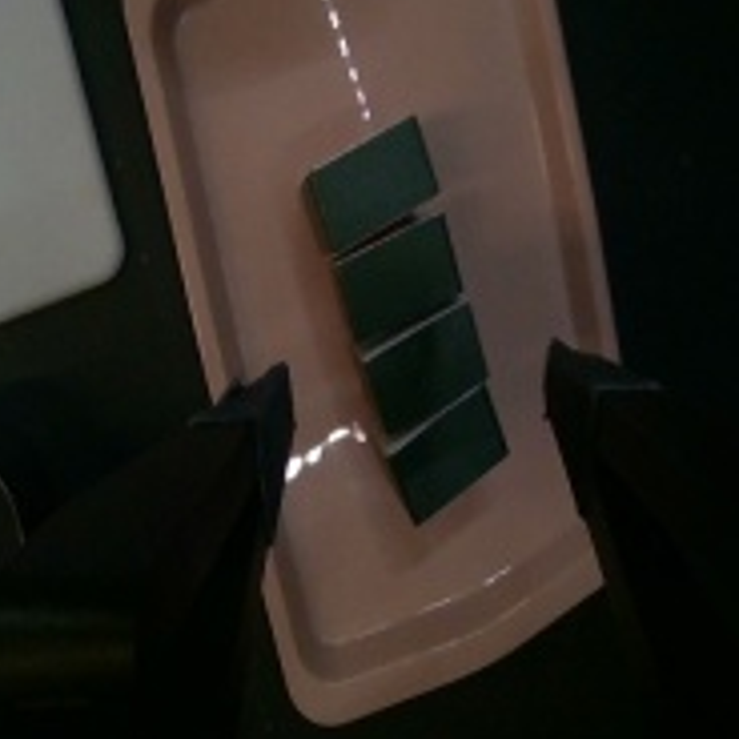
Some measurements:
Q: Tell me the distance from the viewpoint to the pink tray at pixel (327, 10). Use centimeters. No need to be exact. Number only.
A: 22
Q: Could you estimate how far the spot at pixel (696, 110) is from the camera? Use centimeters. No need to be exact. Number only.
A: 26
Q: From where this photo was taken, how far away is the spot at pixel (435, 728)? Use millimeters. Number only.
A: 258
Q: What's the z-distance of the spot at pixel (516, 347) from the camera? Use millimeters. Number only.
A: 250
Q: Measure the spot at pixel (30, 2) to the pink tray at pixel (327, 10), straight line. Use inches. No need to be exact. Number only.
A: 4
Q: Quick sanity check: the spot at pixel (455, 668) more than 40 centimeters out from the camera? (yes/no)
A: No
